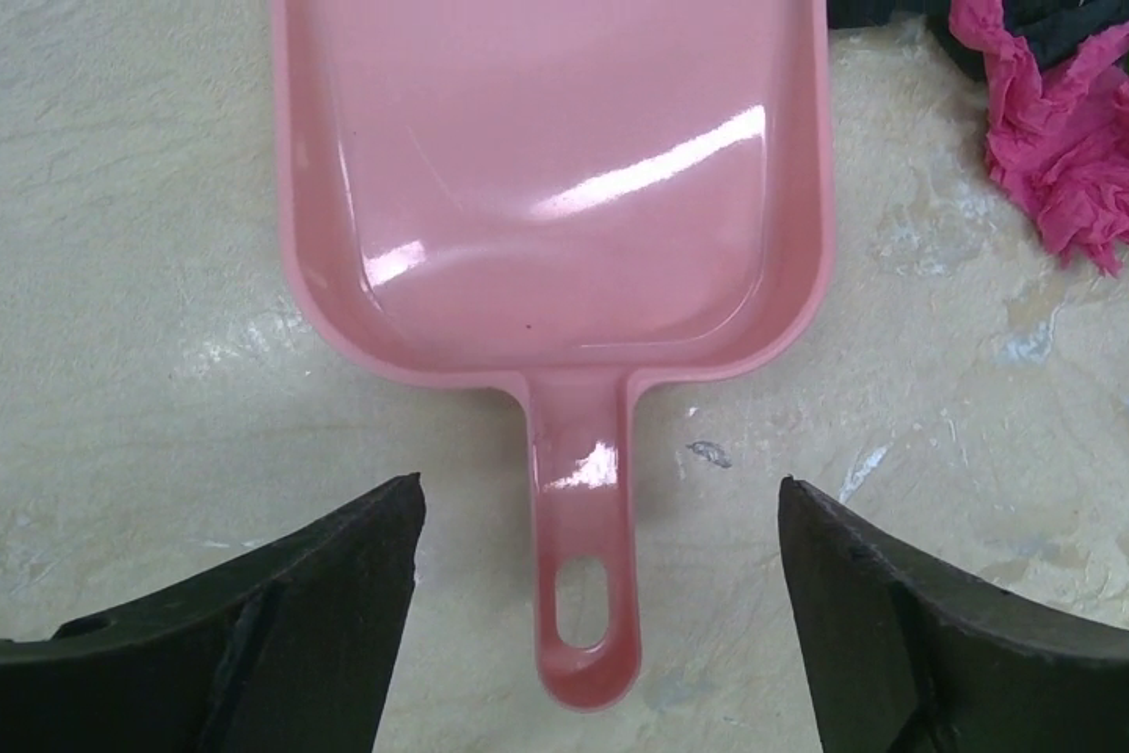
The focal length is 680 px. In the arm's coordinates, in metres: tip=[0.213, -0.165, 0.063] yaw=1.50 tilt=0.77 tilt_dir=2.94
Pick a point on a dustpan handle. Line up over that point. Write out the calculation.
Dustpan handle: pixel (588, 549)
Spot straight below the gripper: (591, 469)
Error right in the picture ≈ -0.001 m
Error up in the picture ≈ -0.021 m
Picture right, in the arm's axes = (cos(yaw), sin(yaw)) = (cos(1.50), sin(1.50)) = (0.071, 0.997)
Picture up, in the arm's axes = (-sin(yaw), cos(yaw)) = (-0.997, 0.071)
Move = error right × picture right + error up × picture up = -0.001 × (0.071, 0.997) + (-0.021) × (-0.997, 0.071) = (0.021, -0.002) m
New position = tip + move = (0.213, -0.165) + (0.021, -0.002) = (0.234, -0.167) m
Length of the move = √(0.021² + (-0.002)²) = 0.021 m
Lined up to begin with (within 0.02 m)? 0.021 ≥ 0.02, so no
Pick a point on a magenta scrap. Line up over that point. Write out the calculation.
Magenta scrap: pixel (1121, 141)
Spot straight below the gripper: (591, 469)
Error right in the picture ≈ 0.163 m
Error up in the picture ≈ 0.094 m
Picture right, in the arm's axes = (cos(yaw), sin(yaw)) = (cos(1.50), sin(1.50)) = (0.071, 0.997)
Picture up, in the arm's axes = (-sin(yaw), cos(yaw)) = (-0.997, 0.071)
Move = error right × picture right + error up × picture up = 0.163 × (0.071, 0.997) + 0.094 × (-0.997, 0.071) = (-0.082, 0.169) m
New position = tip + move = (0.213, -0.165) + (-0.082, 0.169) = (0.131, 0.004) m
Length of the move = √((-0.082)² + 0.169²) = 0.188 m
Lined up to begin with (within 0.02 m)? 0.188 ≥ 0.02, so no
